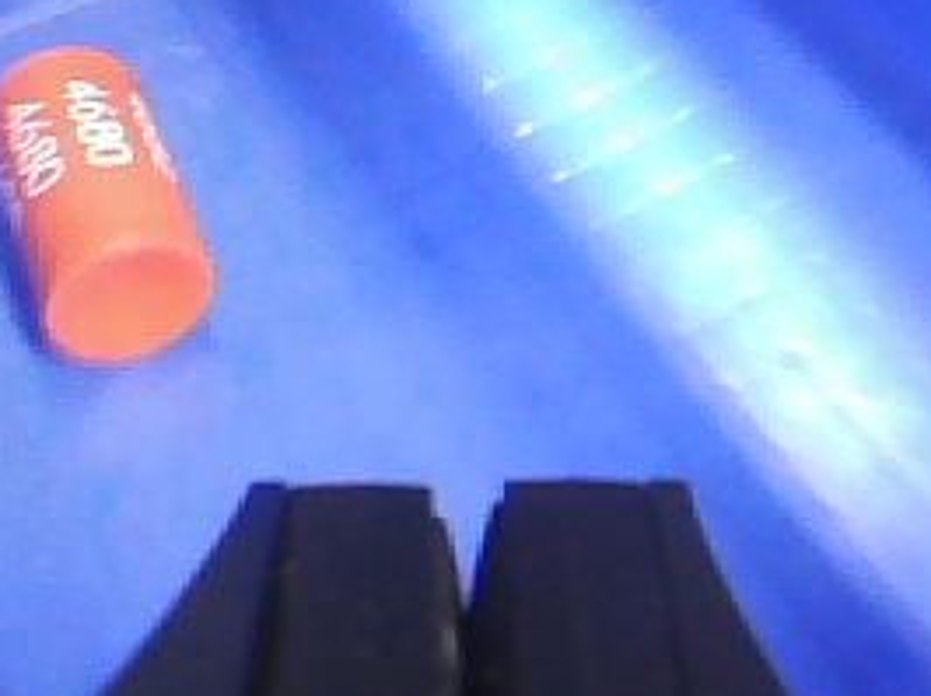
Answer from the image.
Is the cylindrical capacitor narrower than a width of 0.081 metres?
Yes.
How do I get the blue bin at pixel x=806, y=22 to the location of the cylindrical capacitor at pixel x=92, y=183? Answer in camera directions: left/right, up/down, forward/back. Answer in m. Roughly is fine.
0.20 metres left, 0.04 metres down, 0.05 metres back.
